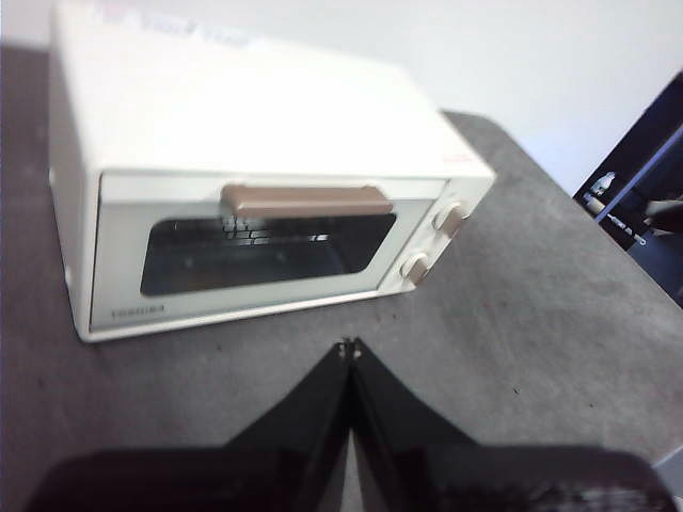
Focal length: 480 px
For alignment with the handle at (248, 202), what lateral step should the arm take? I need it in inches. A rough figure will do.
3 in left to line up with the handle at (248, 202).

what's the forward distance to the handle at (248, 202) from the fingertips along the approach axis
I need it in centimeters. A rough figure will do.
The handle at (248, 202) is 21 cm ahead.

